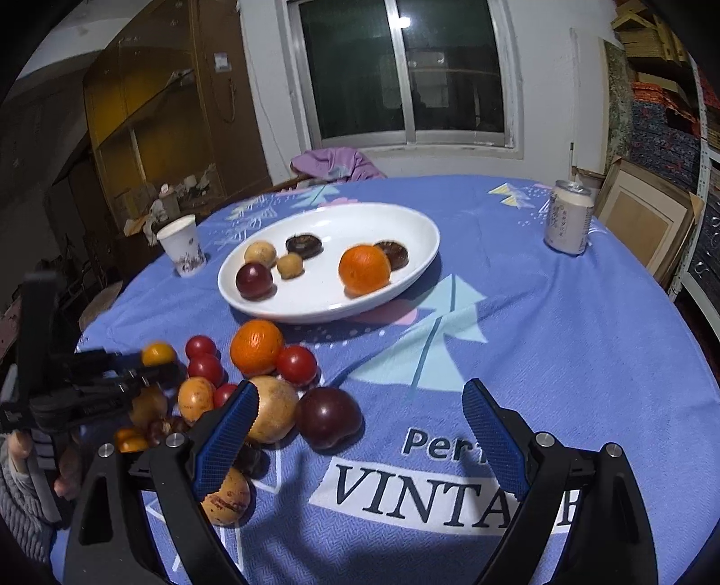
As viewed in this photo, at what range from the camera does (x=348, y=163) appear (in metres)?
1.04

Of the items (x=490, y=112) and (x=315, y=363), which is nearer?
(x=315, y=363)

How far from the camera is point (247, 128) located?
3.745 feet

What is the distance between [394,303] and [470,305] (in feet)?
0.23

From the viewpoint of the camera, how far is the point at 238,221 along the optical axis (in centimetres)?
55.5

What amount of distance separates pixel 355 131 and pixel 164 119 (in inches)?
48.94

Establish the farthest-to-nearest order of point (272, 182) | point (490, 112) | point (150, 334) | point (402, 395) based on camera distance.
point (272, 182) → point (490, 112) → point (150, 334) → point (402, 395)

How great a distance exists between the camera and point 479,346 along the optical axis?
0.20m

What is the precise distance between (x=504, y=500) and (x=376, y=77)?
5.372 feet

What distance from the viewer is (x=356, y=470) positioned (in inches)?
5.65

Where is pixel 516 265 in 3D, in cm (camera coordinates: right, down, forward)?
(18.0, -4.9, 28.5)

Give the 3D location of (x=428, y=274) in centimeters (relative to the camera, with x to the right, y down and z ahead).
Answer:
(7.2, -3.5, 29.1)

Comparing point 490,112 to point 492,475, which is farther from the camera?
point 490,112

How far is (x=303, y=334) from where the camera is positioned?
243 mm

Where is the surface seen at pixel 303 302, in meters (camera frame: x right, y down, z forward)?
(-0.059, -0.005, 0.271)

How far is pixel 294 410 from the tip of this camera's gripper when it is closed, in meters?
0.06

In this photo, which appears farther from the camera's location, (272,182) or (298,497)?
(272,182)

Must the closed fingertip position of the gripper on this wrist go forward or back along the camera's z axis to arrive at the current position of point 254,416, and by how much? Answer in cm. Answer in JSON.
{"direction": "back", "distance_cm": 2.6}

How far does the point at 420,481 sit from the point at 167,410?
8.17 inches

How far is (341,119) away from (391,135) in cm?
30.4

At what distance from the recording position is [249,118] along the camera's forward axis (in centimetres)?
112.8

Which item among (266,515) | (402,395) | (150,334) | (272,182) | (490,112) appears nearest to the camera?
(266,515)

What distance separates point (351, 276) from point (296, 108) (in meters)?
1.44

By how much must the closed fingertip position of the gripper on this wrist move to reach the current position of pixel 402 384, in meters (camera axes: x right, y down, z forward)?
(0.027, 0.018, 0.059)

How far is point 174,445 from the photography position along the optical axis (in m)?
0.06

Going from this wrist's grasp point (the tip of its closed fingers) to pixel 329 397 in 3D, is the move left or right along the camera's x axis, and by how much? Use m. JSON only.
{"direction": "left", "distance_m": 0.020}

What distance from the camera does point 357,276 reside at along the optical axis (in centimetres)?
23.6
